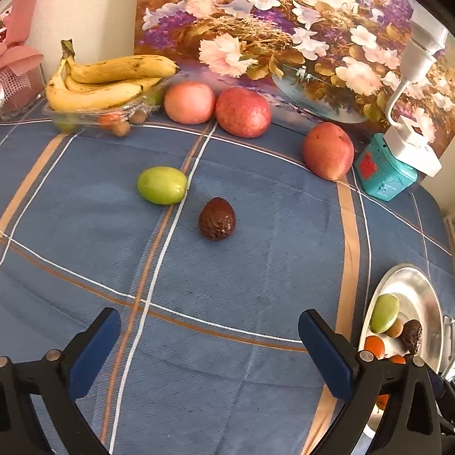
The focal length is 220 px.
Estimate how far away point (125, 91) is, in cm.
20.4
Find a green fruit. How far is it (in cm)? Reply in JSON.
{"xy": [162, 185], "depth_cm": 19.2}
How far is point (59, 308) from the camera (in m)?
0.163
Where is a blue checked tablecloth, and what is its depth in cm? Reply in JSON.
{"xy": [64, 227], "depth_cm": 19.3}
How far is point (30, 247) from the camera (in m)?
0.179
